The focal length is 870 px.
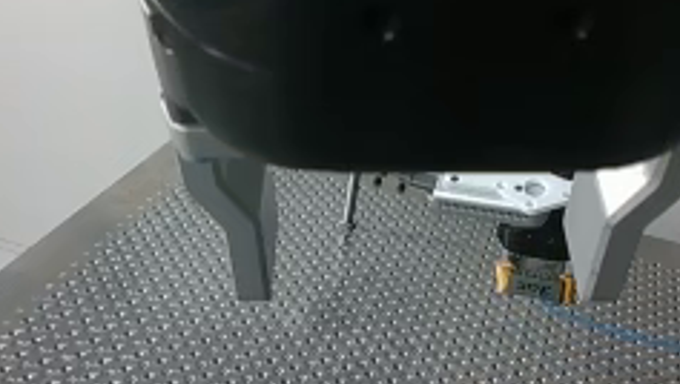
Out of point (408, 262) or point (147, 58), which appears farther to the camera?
point (147, 58)

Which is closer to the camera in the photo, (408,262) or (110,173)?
(408,262)

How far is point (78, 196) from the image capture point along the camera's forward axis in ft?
6.154

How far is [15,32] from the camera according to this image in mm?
1735

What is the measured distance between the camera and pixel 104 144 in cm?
179.3

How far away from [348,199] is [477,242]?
0.150 metres

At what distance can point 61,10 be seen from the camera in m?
1.677

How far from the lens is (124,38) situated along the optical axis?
1659mm

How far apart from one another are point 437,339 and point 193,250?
25.4 centimetres

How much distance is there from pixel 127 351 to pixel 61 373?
0.055 meters

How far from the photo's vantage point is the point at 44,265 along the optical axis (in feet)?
2.615

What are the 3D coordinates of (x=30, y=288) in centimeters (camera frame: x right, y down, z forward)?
(-27.0, 8.4, 76.6)

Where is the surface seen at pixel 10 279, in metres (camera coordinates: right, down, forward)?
(-0.290, 0.077, 0.774)

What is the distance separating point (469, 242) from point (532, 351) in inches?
7.37

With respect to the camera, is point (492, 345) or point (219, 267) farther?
point (219, 267)

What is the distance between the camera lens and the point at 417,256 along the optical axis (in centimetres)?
89.7

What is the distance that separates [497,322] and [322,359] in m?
0.183

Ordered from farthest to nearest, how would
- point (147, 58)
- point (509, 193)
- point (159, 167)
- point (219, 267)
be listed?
point (147, 58)
point (159, 167)
point (219, 267)
point (509, 193)

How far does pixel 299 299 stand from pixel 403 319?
9.8 cm

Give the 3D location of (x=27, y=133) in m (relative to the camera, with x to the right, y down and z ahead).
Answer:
(-0.650, -0.121, 1.844)

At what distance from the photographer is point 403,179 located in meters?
1.053

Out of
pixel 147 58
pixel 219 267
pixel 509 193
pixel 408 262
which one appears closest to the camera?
pixel 509 193

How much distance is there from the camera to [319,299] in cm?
80.9
